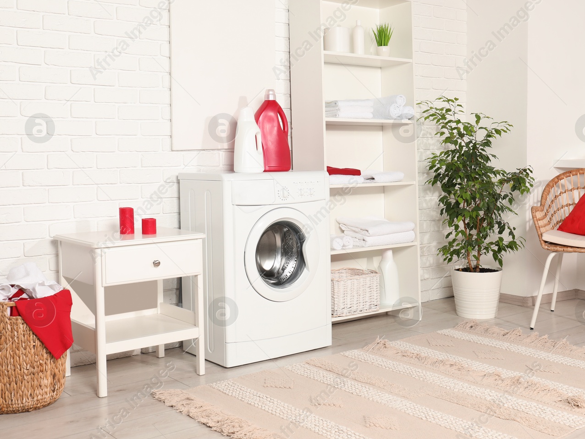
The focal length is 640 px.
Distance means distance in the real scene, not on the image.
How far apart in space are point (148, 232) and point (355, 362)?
1068mm

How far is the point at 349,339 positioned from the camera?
325 cm

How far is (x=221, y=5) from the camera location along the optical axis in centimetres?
320

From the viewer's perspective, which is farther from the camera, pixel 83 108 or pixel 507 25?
pixel 507 25

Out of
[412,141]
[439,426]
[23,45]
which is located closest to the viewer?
[439,426]

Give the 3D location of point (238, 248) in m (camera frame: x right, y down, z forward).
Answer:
(-0.23, 0.13, 2.77)

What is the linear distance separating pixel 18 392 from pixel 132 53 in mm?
1547

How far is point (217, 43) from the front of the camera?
3202mm

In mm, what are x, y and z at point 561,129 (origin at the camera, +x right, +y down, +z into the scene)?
(1689, -567, 3962)

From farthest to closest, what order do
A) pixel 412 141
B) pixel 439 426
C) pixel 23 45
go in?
1. pixel 412 141
2. pixel 23 45
3. pixel 439 426

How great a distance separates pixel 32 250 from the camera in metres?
2.76

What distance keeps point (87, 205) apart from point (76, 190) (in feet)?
0.27

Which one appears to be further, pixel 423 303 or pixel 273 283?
pixel 423 303

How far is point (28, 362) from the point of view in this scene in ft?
7.55

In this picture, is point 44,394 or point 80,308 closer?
point 44,394

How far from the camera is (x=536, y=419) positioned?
83.5 inches

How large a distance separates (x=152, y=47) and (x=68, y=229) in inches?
36.6

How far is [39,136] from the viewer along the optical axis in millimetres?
2758

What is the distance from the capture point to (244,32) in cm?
328

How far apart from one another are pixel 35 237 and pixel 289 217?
1.09m

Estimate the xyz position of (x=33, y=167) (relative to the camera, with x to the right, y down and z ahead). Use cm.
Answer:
(-109, -22, 275)

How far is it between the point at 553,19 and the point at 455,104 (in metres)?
0.77

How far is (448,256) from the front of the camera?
13.6ft
